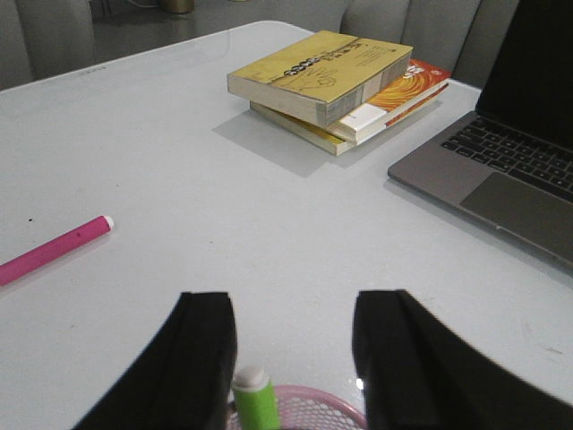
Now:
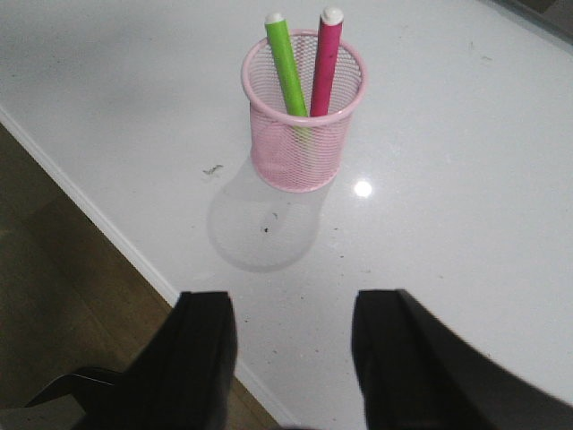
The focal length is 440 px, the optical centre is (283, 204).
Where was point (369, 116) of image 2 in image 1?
out of view
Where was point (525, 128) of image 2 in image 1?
out of view
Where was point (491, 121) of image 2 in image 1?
out of view
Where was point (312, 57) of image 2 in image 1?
out of view
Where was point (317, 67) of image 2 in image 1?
out of view
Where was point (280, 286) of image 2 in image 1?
out of view
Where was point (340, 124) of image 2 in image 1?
out of view
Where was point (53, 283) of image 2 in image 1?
out of view
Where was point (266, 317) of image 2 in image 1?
out of view
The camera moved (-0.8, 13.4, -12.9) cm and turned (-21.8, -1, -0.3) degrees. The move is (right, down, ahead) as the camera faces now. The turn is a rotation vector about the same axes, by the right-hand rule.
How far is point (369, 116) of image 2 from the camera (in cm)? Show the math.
In image 1: out of view, so can't triangulate
Depth by eye ≈ 42.0 cm
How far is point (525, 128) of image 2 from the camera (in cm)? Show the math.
In image 1: out of view, so can't triangulate
Depth by eye ≈ 41.8 cm
